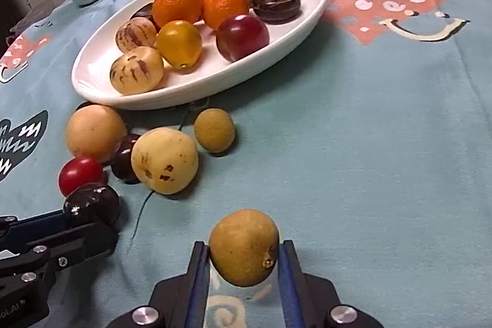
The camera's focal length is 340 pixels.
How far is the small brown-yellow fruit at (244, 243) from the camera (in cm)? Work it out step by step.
Real size ~ 2.7 cm
Opposite edges: (229, 214), (263, 281)
Size in pixels = sqrt((263 - 229)**2 + (281 - 214)**2) = 75 px
Distance = focal length * real size / size in pixels = 340 * 2.7 / 75 = 12.2 cm
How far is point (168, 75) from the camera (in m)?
0.274
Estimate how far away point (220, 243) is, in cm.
11.6
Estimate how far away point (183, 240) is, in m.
0.176
